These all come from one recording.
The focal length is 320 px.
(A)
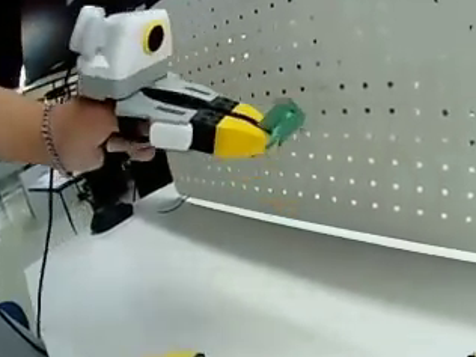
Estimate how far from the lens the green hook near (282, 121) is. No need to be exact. 232mm
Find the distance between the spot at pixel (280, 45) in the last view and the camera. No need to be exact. 338mm
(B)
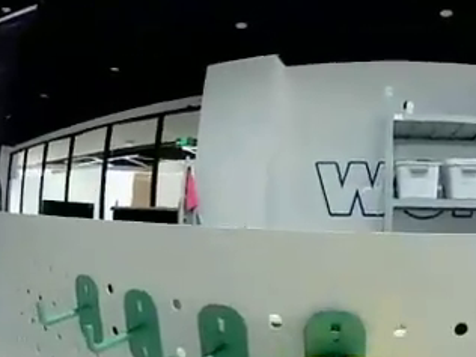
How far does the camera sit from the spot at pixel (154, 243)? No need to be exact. 156mm
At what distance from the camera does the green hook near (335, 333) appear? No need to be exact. 109mm
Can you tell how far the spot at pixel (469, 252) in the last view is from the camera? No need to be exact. 94mm
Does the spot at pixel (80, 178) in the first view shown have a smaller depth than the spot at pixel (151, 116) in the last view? Yes
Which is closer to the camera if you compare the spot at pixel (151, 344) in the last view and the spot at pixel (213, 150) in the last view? The spot at pixel (151, 344) in the last view
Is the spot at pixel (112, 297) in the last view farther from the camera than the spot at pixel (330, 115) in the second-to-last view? No
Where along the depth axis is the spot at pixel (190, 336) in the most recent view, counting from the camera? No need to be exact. 142mm
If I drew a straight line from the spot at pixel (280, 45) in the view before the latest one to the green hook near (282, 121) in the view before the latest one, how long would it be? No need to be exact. 152mm
